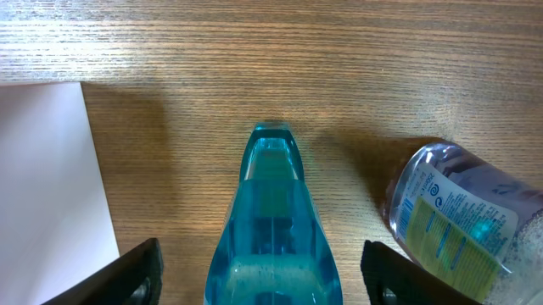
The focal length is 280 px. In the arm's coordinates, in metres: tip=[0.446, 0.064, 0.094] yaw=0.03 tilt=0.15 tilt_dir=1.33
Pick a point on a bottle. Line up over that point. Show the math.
Bottle: at (272, 268)
Going straight down, the gripper lands at: (263, 159)
Error right in the image: about 0.000 m
Error up in the image: about 0.020 m, after correcting for the viewing angle (in raw pixels, the point is below the landing spot)
Image right, in the arm's axes = (cos(yaw), sin(yaw)) = (cos(0.03), sin(0.03)) = (1.000, 0.030)
Image up, in the arm's axes = (-sin(yaw), cos(yaw)) = (-0.030, 1.000)
Move = error right * image right + error up * image up = 0.000 * (1.000, 0.030) + 0.020 * (-0.030, 1.000) = (-0.001, 0.020) m
Goal = tip + move = (0.446, 0.064) + (-0.001, 0.020) = (0.445, 0.084) m
Distance to move = sqrt((-0.001)^2 + 0.020^2) = 0.02002 m
Already lined up (within 0.02 m)? 0.02002 >= 0.02, so no
